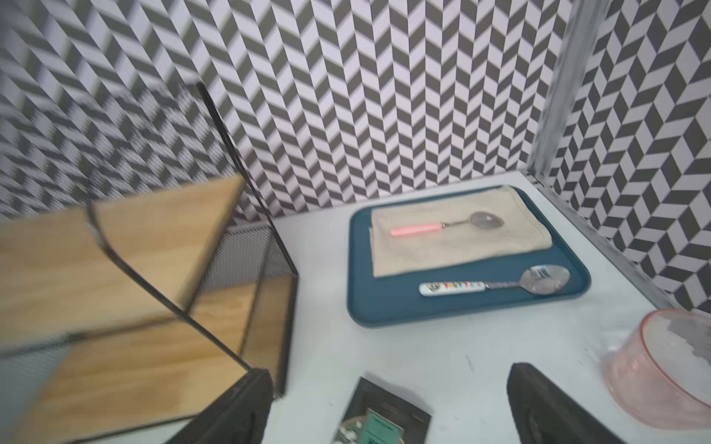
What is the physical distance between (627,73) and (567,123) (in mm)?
115

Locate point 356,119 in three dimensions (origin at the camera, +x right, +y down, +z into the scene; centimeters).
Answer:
(-1.1, -17.5, 43.3)

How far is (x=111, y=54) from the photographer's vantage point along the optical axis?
0.334 m

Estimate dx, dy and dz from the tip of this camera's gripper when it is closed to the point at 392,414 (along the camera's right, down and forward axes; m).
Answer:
(0.024, 0.121, 0.151)

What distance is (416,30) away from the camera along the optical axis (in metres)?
0.370

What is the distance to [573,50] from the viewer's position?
0.410 m

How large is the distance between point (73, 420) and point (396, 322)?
1.210ft

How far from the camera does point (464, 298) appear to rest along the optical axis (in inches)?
12.76

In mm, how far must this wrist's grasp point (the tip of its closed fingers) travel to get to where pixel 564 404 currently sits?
57

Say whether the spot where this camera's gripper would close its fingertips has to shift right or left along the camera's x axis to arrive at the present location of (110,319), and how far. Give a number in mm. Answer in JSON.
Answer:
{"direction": "left", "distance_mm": 164}

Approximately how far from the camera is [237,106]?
15.50 inches

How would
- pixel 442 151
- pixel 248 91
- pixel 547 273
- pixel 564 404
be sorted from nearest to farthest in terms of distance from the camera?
pixel 564 404 → pixel 547 273 → pixel 248 91 → pixel 442 151

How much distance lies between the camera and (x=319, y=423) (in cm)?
24.8

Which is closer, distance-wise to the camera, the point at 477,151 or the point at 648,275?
the point at 648,275

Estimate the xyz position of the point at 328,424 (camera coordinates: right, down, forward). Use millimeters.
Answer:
(-35, 183, 248)

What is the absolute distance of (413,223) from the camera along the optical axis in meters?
0.433

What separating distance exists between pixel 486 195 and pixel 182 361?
51.9 centimetres

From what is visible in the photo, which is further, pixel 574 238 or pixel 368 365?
pixel 574 238

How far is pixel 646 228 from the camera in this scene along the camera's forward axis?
1.185ft

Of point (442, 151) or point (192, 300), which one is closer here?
point (192, 300)

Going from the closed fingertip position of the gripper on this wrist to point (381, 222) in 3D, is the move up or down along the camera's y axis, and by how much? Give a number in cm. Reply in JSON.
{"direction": "up", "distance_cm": 5.8}

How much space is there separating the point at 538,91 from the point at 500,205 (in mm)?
209

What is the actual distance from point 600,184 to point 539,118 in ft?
0.511

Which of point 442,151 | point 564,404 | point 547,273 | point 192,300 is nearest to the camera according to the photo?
point 564,404

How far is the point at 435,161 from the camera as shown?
19.95 inches

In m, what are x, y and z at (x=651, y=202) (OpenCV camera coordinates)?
(0.406, -0.033, 0.351)

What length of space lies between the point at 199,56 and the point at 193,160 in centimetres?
16.0
